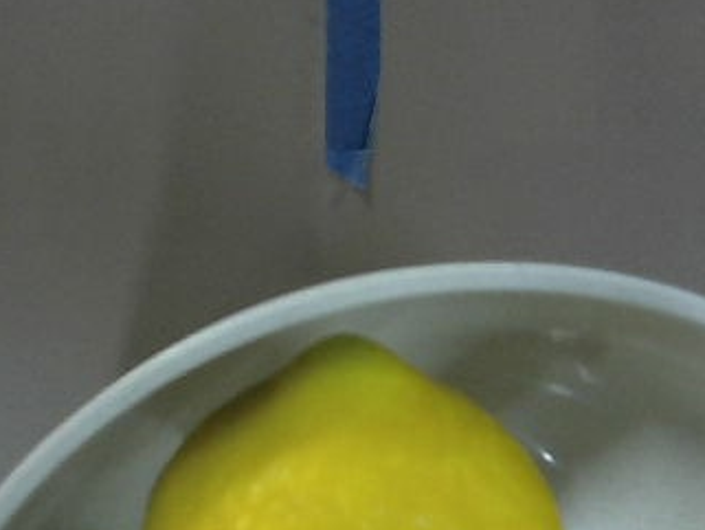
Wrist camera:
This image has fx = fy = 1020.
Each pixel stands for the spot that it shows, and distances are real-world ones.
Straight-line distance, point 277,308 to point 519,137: 55 mm.
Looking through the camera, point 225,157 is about 182 mm away.
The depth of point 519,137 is 188 mm.
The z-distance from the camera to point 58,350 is 183 mm.
